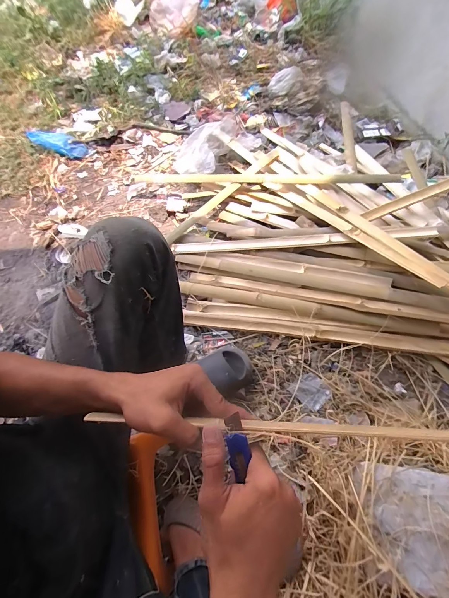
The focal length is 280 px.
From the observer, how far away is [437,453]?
2.075ft

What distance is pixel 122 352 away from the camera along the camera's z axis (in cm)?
41.2

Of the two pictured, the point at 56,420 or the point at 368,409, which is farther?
the point at 368,409

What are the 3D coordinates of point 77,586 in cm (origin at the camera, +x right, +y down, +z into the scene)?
(-17.3, 33.8, 33.0)

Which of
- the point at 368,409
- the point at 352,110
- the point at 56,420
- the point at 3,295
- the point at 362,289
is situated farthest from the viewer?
the point at 352,110

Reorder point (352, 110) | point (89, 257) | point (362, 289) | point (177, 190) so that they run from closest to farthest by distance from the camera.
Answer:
1. point (89, 257)
2. point (362, 289)
3. point (177, 190)
4. point (352, 110)

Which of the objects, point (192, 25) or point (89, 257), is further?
point (192, 25)

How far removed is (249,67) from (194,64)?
0.940 feet

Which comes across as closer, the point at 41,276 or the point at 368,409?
the point at 368,409

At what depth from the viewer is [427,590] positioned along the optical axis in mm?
496

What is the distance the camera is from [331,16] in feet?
4.994

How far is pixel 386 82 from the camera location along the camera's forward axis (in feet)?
4.117

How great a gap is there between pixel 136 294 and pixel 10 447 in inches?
10.62

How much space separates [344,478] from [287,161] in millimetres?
990

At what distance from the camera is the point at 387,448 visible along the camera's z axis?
25.09 inches

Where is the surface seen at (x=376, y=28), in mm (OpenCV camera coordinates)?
(704, -1256, 1299)

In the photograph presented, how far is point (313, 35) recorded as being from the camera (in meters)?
1.495

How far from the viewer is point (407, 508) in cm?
55.0

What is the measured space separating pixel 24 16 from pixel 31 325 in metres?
1.637

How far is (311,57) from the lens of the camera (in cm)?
150.2

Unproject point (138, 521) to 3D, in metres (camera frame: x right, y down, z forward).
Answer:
(-0.137, 0.355, 0.447)

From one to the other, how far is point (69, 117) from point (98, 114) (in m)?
0.122

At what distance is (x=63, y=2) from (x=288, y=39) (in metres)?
1.209
